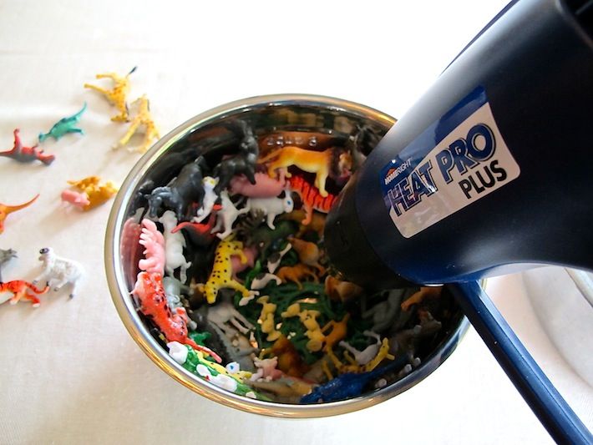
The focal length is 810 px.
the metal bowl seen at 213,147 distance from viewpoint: 17.8 inches
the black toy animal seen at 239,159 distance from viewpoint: 17.6 inches
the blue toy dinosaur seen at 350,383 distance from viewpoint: 15.9 inches
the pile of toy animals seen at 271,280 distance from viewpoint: 18.4 inches
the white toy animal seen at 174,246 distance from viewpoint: 16.9 inches
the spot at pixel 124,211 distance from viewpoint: 16.0 inches
